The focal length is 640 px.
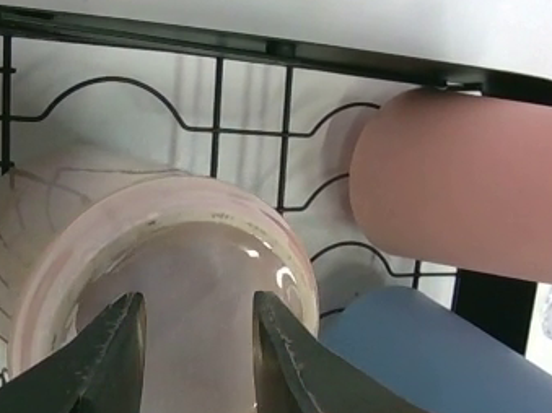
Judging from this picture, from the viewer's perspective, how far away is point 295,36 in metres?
0.318

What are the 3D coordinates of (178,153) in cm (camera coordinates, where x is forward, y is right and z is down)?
(27.5, -4.3, -2.3)

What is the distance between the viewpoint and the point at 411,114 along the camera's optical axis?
1.003ft

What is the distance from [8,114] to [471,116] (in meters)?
0.191

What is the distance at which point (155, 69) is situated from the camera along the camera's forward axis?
0.264m

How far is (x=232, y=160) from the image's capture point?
290 mm

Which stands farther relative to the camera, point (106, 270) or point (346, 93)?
point (346, 93)

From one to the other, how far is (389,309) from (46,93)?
0.631 feet

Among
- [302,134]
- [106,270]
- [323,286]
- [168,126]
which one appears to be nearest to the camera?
[106,270]

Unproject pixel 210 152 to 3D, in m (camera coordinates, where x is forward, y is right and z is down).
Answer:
(0.283, -0.029, -0.024)

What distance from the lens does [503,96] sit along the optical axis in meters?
0.313

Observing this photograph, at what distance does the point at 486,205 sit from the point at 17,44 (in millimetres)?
191

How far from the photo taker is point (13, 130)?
9.32 inches

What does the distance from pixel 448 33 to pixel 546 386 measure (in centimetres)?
19.5

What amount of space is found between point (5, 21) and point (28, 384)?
13.8 cm

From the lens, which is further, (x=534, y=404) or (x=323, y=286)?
(x=323, y=286)

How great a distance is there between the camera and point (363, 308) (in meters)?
0.328

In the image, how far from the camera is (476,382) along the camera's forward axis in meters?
0.271

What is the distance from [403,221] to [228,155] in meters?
0.085

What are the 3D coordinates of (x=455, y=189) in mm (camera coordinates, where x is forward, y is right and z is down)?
(272, 72, -7)

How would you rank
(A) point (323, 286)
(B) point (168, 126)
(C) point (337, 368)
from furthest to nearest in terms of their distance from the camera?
(A) point (323, 286) → (B) point (168, 126) → (C) point (337, 368)

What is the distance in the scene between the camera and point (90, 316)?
0.145 meters
